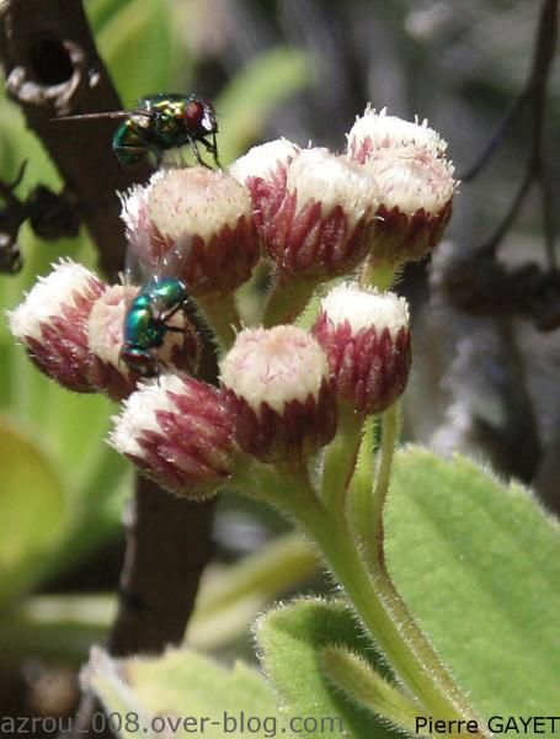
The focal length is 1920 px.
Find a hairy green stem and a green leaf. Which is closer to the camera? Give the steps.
Hairy green stem: pixel (363, 590), depth ≈ 10.4 cm
Green leaf: pixel (184, 696), depth ≈ 13.0 cm
Depths: 10.4 < 13.0
Answer: hairy green stem
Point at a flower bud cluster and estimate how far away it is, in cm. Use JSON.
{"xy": [224, 256], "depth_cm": 10.8}
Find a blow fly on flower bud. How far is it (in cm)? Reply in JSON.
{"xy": [161, 127], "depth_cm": 12.4}
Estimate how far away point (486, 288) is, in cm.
16.2
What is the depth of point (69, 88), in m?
0.119
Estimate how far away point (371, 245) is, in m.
0.111
